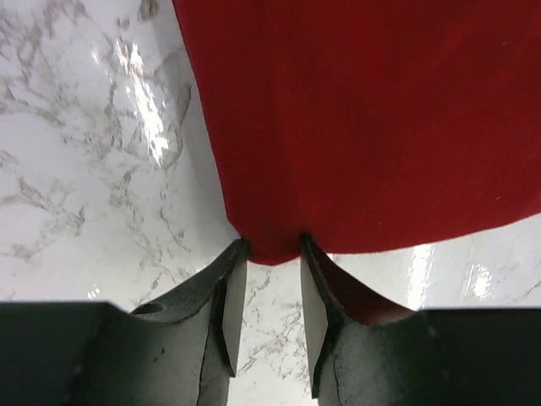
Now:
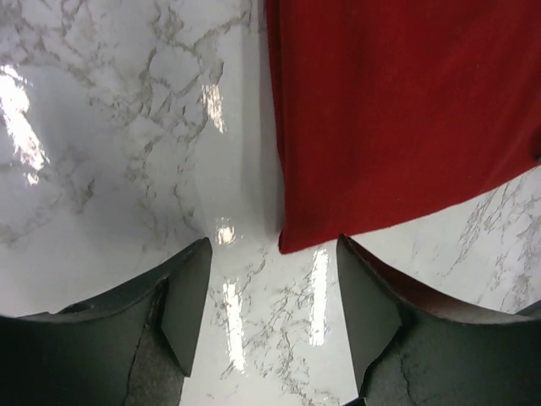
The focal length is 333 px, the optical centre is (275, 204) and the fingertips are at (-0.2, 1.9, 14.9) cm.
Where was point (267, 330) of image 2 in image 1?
[281, 339]
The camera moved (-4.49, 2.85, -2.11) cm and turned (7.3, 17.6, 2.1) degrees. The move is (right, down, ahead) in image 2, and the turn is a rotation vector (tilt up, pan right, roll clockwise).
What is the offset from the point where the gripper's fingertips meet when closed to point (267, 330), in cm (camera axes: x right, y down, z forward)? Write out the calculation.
Same point in image 1: (281, 339)
Lens distortion: small
Without the rotation = (281, 339) rotated by (-7.3, -17.6, -2.1) degrees = (179, 400)
Shift in x = 179 − 267 = -88 px
Pixels from centre = 179 − 275 = -96 px
Depth = (focal length × move right − pixels from centre × move ahead) / shift = (333 × (-4.49) − (-96) × (-2.11)) / (-88) = (-1495.17 − 202.56) / (-88) = -1697.73 / (-88) = 19.3 cm
Right of the camera = (x − centre x) × depth / focal length = (267 − 275) × 19.3 / 333 = -0.5 cm
Down from the camera = (y − centre y) × depth / focal length = (330 − 204) × 19.3 / 333 = 7.3 cm
Offset = (right, down, depth) − fingertips = (-0.5, 7.3, 19.3) − (-0.2, 1.9, 14.9) = (-0.3, 5.4, 4.4) cm
Would the fingertips close on that exact spot? no
